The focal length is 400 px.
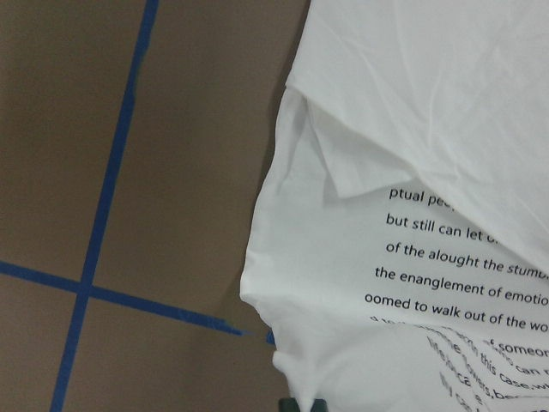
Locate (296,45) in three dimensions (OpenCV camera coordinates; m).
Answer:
(0.017, -0.130, 0.319)

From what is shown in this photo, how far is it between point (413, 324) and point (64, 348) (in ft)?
0.932

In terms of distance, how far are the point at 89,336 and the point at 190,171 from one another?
0.160m

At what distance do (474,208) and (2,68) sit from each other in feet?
1.294

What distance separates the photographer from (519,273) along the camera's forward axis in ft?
1.068

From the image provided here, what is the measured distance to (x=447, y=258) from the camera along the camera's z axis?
32.3cm

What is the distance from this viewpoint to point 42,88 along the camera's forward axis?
31.7cm

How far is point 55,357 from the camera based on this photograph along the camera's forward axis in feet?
1.066

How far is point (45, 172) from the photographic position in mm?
321

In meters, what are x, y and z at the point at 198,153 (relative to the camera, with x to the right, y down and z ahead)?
(-0.062, -0.045, 0.324)

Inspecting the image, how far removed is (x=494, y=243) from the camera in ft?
1.062

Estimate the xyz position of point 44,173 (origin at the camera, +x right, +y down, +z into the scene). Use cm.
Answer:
(-18.6, -2.8, 32.1)

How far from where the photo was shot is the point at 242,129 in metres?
0.324

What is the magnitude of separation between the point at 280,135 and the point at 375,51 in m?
0.098

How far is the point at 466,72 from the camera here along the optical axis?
0.317 m

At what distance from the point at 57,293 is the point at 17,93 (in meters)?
0.164

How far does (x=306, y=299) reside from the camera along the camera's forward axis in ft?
1.056

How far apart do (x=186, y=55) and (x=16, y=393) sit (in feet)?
1.006
